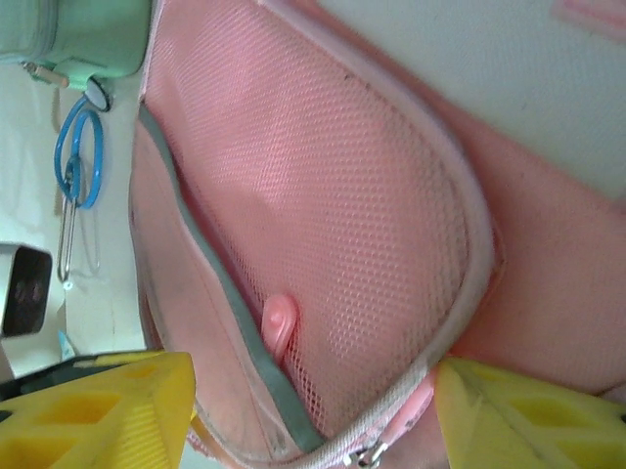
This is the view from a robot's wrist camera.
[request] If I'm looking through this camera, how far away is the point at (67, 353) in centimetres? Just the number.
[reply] 60.5
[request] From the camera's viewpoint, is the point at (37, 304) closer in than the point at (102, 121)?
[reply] yes
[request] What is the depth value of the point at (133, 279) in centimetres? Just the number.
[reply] 43.3
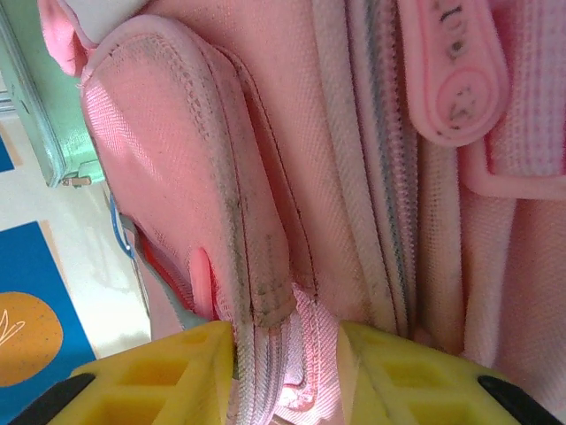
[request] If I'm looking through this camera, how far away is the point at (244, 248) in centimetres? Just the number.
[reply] 9.0
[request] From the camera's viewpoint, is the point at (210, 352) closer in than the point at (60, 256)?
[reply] yes
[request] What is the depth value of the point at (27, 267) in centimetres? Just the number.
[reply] 65.1
